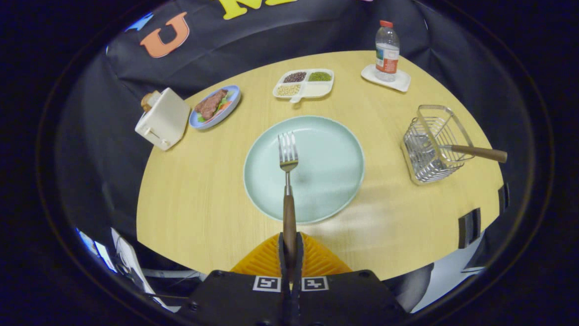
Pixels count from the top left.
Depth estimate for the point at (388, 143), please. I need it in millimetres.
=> Depth: 251 mm.
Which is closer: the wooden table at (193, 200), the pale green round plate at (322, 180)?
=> The pale green round plate sits closer.
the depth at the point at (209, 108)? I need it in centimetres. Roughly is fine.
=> About 42 cm.
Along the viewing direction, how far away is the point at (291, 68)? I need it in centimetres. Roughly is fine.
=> Somewhere near 49 cm.
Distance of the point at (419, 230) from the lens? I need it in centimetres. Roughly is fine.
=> Its depth is about 16 cm.
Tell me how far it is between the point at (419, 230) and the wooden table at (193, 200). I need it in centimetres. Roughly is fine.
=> It comes to 44 cm.
